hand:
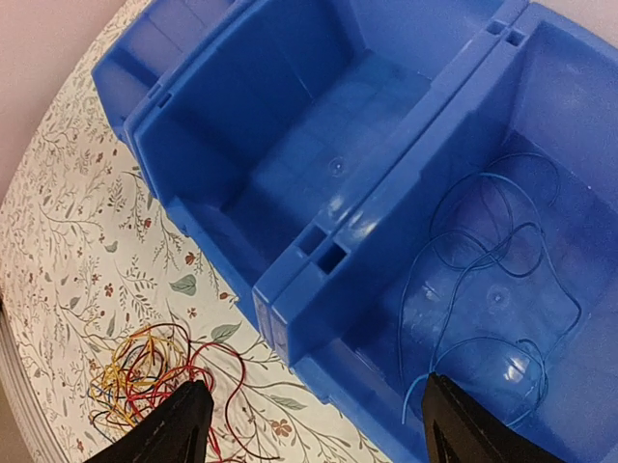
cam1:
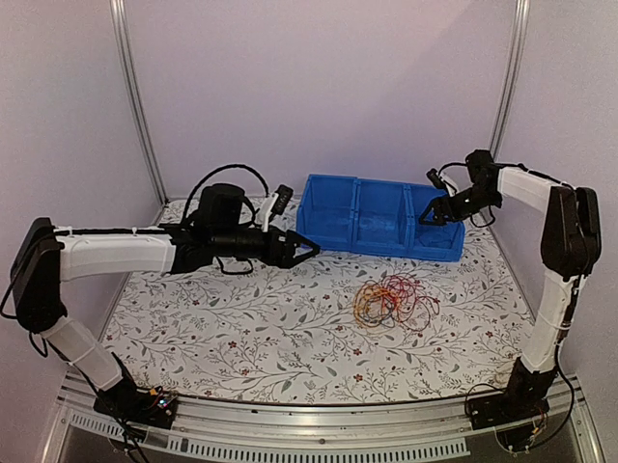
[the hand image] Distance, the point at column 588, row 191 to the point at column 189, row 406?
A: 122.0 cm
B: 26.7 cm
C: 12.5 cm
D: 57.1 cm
B
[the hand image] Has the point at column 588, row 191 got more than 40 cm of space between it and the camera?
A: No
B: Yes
A
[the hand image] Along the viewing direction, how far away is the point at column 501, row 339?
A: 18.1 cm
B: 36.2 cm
A
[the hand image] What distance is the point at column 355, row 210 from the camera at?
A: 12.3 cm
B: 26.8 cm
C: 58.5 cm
A
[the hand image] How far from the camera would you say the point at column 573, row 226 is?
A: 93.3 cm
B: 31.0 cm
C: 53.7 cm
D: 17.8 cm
D
